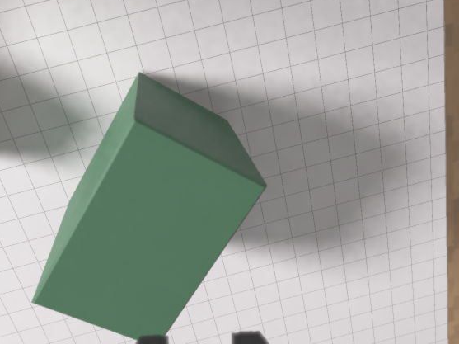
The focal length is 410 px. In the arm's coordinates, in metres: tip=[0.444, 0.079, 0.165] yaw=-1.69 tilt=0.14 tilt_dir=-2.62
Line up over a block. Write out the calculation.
Block: pixel (149, 214)
Spot straight below the gripper: (177, 189)
Offset right in the image ≈ -0.011 m
Offset up in the image ≈ -0.009 m
Image right, in the arm's axes = (cos(yaw), sin(yaw)) = (cos(-1.69), sin(-1.69)) = (-0.119, -0.993)
Image up, in the arm's axes = (-sin(yaw), cos(yaw)) = (0.993, -0.119)
Move = offset right × image right + offset up × image up = -0.011 × (-0.119, -0.993) + (-0.009) × (0.993, -0.119) = (-0.008, 0.012) m
New position = tip + move = (0.444, 0.079) + (-0.008, 0.012) = (0.436, 0.091) m
Distance to move = √((-0.008)² + 0.012²) = 0.014 m
Lined up to begin with (within 0.02 m)? 0.014 < 0.02, so yes
